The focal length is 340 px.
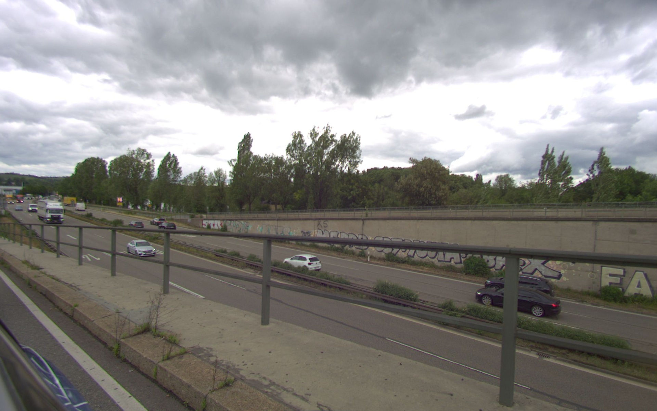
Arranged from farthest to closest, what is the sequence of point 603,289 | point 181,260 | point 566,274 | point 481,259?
1. point 181,260
2. point 481,259
3. point 566,274
4. point 603,289

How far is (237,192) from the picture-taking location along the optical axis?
69094mm

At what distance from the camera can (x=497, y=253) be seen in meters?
31.0

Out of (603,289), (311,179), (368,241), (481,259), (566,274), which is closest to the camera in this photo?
(603,289)

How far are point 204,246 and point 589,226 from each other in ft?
138

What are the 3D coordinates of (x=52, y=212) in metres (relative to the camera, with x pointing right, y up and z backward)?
(-54.22, -1.59, -68.26)

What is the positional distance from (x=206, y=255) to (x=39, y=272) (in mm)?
29867

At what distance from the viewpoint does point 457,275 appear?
32123 mm

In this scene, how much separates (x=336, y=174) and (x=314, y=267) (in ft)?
115

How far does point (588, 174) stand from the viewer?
36389mm

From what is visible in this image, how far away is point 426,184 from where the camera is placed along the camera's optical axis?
44663mm

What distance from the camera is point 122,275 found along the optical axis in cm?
2758

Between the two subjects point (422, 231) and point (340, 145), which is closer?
point (422, 231)

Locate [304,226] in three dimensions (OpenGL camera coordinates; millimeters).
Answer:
(-2652, -3014, -47725)

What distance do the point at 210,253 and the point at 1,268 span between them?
27.1 metres

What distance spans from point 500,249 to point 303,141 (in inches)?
1759

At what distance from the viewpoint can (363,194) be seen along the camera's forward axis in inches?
2204

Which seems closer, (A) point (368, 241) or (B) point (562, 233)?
(B) point (562, 233)

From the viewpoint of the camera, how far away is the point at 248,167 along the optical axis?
71037mm

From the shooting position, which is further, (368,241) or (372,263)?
(368,241)

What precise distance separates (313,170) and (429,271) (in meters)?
32.6

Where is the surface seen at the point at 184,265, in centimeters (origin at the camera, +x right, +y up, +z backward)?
(-1339, -569, -3289)

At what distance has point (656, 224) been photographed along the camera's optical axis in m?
24.2
